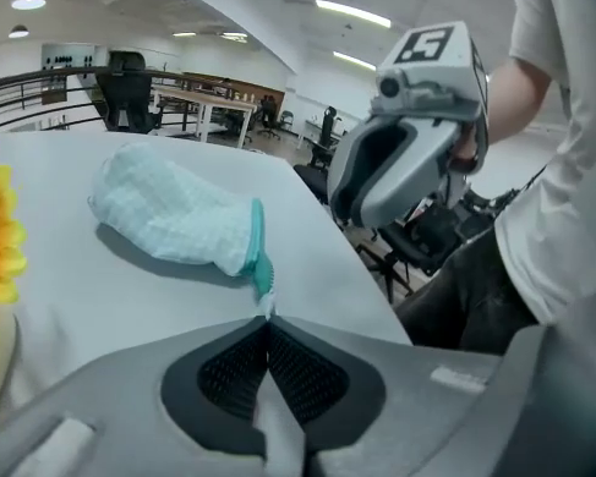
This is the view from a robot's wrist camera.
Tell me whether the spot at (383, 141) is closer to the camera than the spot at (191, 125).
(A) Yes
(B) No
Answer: A
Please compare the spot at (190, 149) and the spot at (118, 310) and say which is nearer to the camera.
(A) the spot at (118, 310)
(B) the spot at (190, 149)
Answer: A
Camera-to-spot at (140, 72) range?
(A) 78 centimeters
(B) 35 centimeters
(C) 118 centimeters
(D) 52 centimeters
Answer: A
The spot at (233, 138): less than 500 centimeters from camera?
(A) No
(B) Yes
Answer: B
